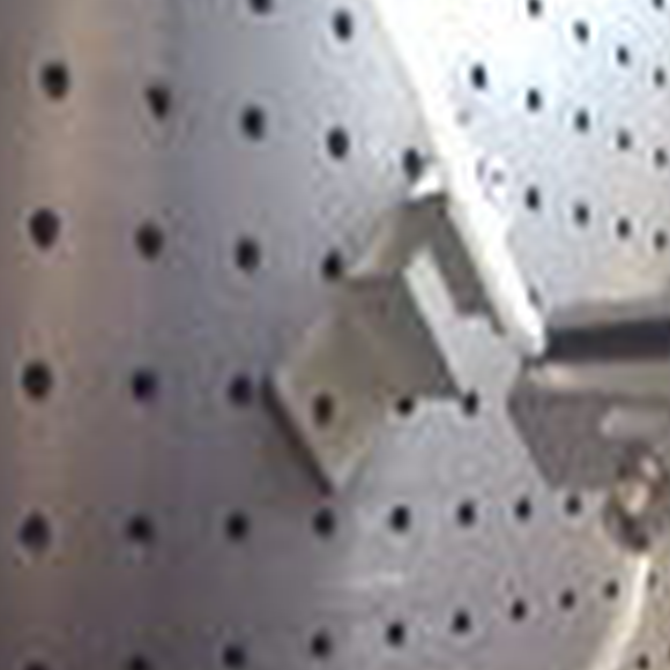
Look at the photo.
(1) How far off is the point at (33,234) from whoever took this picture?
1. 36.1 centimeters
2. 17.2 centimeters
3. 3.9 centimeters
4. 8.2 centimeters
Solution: 2
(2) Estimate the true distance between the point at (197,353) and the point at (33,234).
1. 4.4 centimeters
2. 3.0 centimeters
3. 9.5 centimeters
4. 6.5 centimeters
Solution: 1
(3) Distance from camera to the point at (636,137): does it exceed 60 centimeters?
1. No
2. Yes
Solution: 1
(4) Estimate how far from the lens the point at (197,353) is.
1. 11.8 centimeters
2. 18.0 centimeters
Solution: 2
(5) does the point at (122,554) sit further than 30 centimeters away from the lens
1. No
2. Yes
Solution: 1
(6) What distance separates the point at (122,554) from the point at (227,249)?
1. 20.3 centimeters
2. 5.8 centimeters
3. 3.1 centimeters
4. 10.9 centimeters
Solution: 2
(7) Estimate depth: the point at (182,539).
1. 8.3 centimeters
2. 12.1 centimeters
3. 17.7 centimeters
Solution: 3
